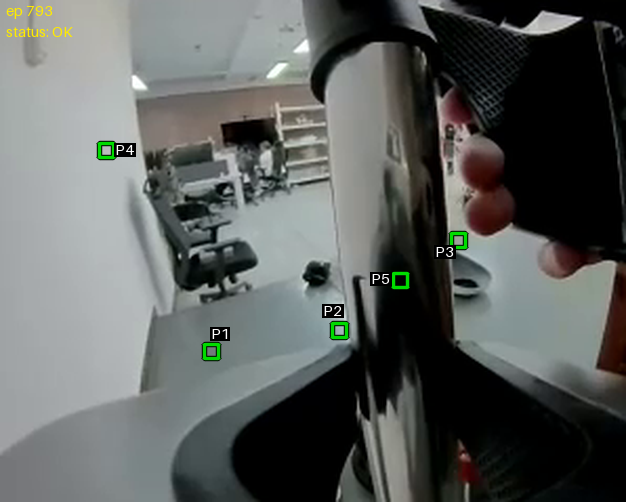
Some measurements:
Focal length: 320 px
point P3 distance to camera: 2.45m.
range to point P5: 0.09m.
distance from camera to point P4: 1.64m.
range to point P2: 1.65m.
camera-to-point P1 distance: 1.67m.
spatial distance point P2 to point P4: 1.57m.
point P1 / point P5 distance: 1.74m.
